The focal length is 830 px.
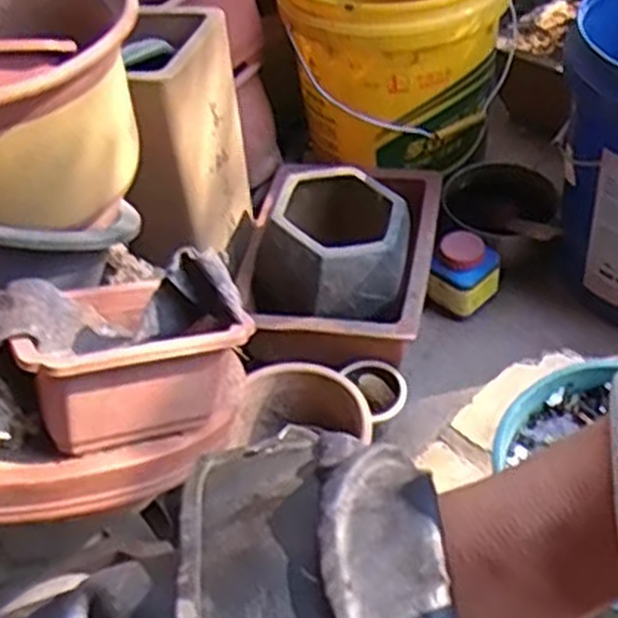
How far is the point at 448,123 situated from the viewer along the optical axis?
3.514 feet

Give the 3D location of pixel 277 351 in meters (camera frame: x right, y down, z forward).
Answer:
(-0.036, 0.047, 0.945)

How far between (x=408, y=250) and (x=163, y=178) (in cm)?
32.0

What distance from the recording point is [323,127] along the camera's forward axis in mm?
1113

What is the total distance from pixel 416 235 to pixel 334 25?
0.894 ft

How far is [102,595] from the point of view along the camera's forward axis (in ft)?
0.842

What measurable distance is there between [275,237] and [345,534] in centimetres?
70.9

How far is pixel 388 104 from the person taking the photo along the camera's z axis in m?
1.038

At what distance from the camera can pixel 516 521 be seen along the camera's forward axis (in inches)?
8.65

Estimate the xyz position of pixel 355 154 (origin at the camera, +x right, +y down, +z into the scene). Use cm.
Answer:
(6.3, -20.8, 109.9)

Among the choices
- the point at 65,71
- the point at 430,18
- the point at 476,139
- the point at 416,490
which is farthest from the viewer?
the point at 476,139

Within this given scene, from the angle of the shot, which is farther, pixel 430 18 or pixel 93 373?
pixel 430 18

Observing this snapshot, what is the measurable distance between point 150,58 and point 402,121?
0.348 meters

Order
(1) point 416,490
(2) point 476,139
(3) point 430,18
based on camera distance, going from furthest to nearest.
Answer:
(2) point 476,139, (3) point 430,18, (1) point 416,490

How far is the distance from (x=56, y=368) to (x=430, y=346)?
1.895 ft

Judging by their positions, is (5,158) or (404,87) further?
(404,87)

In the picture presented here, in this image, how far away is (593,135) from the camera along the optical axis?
0.931m

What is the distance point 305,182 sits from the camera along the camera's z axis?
3.244ft

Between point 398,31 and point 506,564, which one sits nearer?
point 506,564

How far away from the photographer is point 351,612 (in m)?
0.215

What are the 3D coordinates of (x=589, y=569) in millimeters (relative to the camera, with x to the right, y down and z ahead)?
(73, 68, 218)

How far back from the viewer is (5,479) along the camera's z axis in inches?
25.20

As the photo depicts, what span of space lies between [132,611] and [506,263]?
899mm
